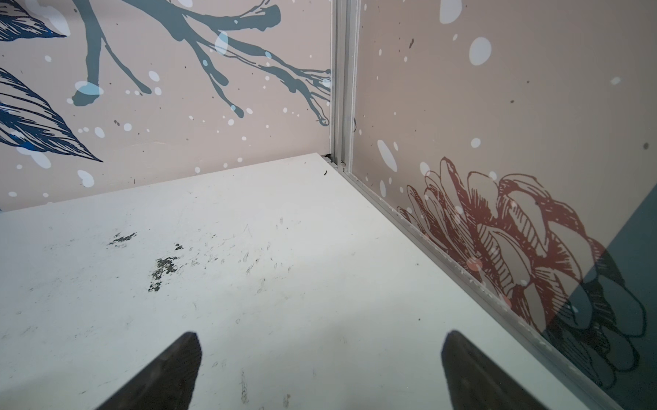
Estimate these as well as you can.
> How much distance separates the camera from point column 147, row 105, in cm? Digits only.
38.9
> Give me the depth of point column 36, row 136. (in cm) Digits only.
34.7
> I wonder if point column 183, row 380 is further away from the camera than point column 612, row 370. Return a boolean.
False
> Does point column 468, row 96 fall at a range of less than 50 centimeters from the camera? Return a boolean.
True
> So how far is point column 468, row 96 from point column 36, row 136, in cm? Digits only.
58.2
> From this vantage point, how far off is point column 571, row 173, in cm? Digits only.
20.6
